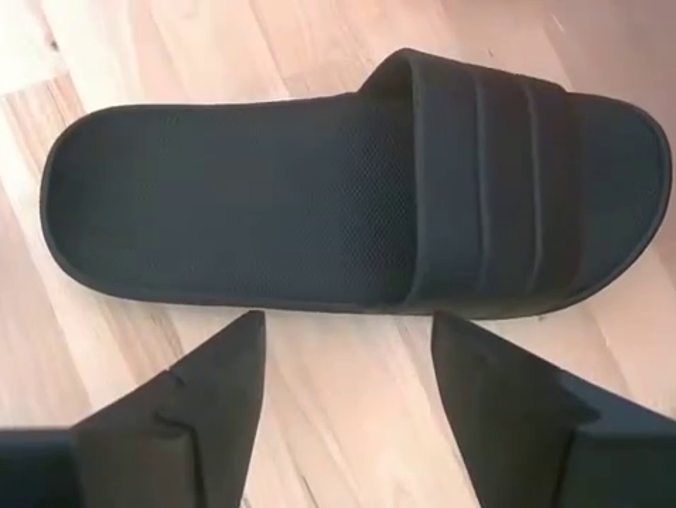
Query: Find the depth of the black slide. A rough figure will do.
Result: It's about 0.19 meters away.
Query: Tell me the width of the black slide in the real world. A rough figure will do.
Result: Best guess: 0.10 meters.
Query: What would a ruler say the black slide is, lengthwise? A rough figure will do.
Result: It's about 0.26 meters long.
